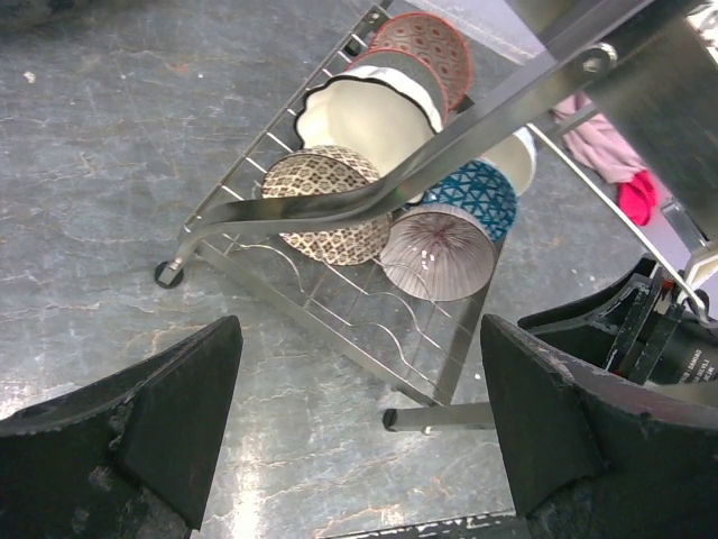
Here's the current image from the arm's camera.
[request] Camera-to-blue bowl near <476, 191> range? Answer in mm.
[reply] 427 millimeters
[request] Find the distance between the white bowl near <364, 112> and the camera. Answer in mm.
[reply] 398 millimeters
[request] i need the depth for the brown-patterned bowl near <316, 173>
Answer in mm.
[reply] 382 millimeters
